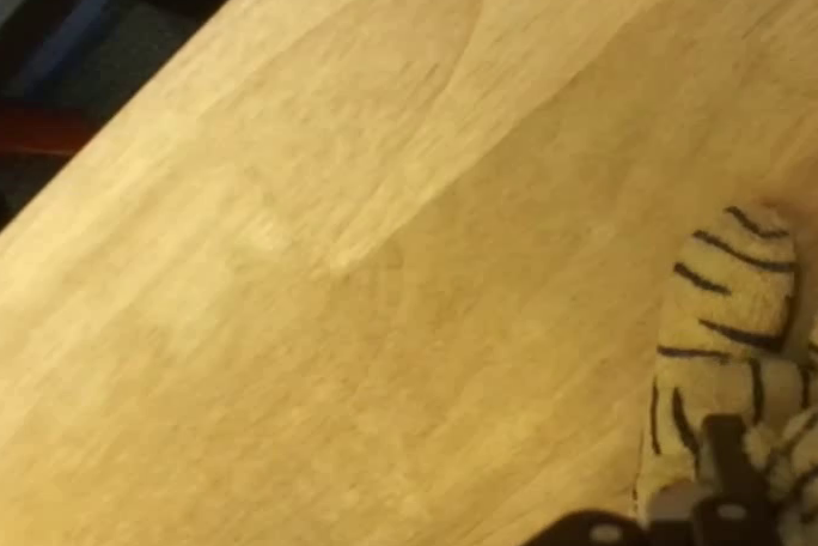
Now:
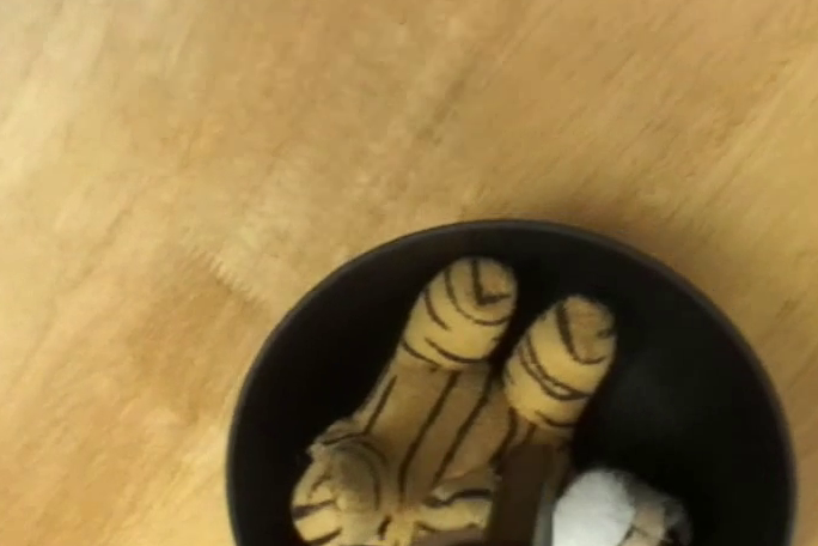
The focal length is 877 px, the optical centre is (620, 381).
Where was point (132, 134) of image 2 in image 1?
[36, 521]
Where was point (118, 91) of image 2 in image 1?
[32, 476]
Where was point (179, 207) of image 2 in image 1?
out of view
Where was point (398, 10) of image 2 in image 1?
[354, 474]
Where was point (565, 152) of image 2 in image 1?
out of view
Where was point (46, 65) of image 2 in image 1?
out of view
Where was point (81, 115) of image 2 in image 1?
out of view
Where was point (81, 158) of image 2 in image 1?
out of view
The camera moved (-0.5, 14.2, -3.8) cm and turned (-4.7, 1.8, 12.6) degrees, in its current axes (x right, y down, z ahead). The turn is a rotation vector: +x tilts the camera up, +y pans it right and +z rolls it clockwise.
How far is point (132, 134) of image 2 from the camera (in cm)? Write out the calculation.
Match in image 1: (36, 521)
Lens distortion: small
With the camera's turn undone = (36, 521) rotated by (4.7, -1.8, -12.6) degrees = (43, 578)
Disparity in y = 578 − 134 = 444 px
Pixels from centre = 578 − 381 = 197 px
Depth = (focal length × move down − pixels from centre × move ahead) / disparity = (877 × 14.2 − 197 × (-3.8)) / 444 = (12453.4 − (-748.6)) / 444 = 13202 / 444 = 29.7 cm
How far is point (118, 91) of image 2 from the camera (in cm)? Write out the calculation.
Match in image 1: (32, 476)
Lens distortion: small
With the camera's turn undone = (32, 476) rotated by (4.7, -1.8, -12.6) degrees = (26, 535)
Disparity in y = 535 − 91 = 444 px
Pixels from centre = 535 − 381 = 154 px
Depth = (focal length × move down − pixels from centre × move ahead) / disparity = (877 × 14.2 − 154 × (-3.8)) / 444 = (12453.4 − (-585.2)) / 444 = 13038.6 / 444 = 29.4 cm
